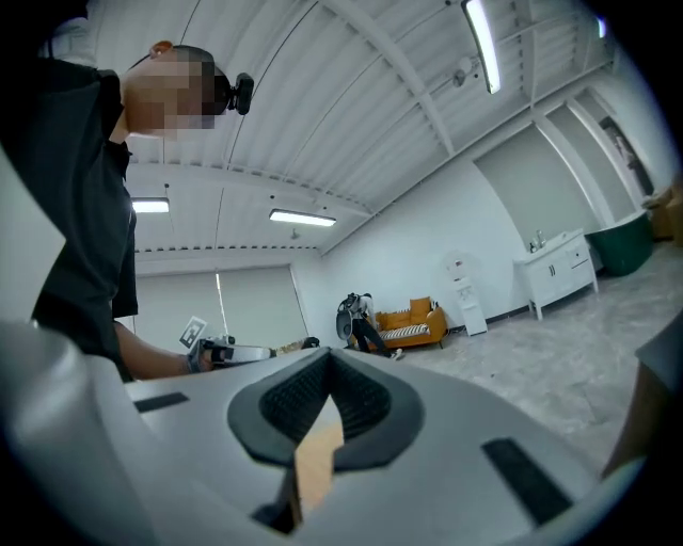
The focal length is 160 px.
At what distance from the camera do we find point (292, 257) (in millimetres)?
4012

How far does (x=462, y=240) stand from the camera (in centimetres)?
214.9

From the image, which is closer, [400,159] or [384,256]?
[400,159]

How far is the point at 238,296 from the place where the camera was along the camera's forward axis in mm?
3041

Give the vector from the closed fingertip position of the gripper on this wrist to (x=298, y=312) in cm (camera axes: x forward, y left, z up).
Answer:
(363.3, 82.6, -89.5)

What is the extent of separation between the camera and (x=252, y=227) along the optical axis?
267.2 cm

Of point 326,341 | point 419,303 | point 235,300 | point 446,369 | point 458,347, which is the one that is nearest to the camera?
point 446,369

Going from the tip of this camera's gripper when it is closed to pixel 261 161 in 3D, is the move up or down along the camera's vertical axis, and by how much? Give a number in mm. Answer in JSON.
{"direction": "up", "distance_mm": 1343}

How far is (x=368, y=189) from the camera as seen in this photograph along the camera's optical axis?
8.717 ft

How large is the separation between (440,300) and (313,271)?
9.926 feet

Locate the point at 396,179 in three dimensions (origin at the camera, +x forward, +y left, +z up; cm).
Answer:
(256.6, -114.6, 170.0)

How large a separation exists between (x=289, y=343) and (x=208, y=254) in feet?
8.316

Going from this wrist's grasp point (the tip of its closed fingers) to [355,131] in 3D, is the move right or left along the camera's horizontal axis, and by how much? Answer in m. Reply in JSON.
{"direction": "right", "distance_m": 0.273}

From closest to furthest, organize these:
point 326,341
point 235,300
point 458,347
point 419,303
point 458,347, point 419,303, point 235,300, point 326,341

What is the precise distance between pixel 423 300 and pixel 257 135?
10.891 ft

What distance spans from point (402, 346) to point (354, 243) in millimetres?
2442

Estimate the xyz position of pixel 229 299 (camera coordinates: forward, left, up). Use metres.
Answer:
(2.926, 2.089, -0.522)

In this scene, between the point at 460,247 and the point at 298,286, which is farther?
the point at 298,286

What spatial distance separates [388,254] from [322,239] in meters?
1.744

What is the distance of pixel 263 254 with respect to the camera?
11.494ft

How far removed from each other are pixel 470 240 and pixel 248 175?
3.254m

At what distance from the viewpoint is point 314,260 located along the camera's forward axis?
173.61 inches

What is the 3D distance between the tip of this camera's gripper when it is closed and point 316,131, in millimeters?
2062

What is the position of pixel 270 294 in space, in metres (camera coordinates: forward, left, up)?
(3.488, 1.414, -0.486)

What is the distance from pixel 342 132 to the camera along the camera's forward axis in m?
1.493

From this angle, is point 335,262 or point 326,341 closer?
point 326,341

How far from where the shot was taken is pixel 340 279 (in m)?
4.146
